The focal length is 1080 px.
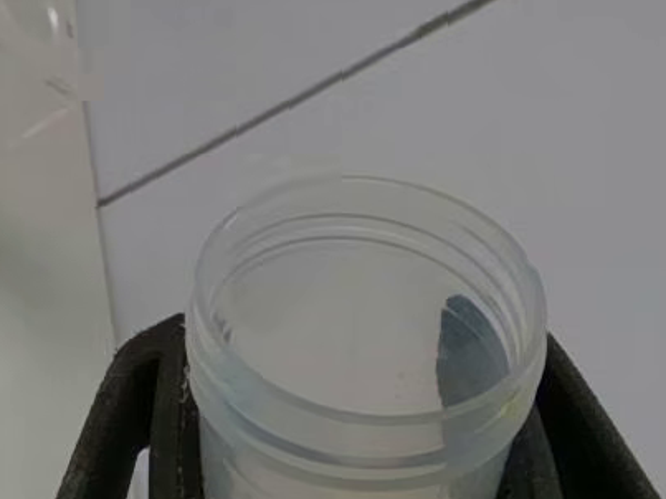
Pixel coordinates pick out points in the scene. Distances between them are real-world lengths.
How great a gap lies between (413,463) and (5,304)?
30.2 cm

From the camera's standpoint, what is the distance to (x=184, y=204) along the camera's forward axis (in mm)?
433

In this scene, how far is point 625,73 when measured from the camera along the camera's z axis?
0.360 metres

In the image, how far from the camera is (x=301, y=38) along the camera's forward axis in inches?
16.97

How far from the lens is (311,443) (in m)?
0.097

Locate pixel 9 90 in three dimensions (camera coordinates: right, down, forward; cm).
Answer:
(-9.7, -4.7, 32.4)

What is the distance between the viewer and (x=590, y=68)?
1.201 feet

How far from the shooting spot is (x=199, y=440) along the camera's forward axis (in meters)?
0.110

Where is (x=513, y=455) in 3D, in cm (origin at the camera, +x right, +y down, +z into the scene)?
(1.8, 2.1, 10.9)

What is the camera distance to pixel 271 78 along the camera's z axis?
43.2 centimetres

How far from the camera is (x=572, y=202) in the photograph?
35.3 cm

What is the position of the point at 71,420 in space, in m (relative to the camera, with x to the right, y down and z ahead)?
(-0.095, 0.062, 0.382)

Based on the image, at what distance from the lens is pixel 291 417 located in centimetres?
9.6
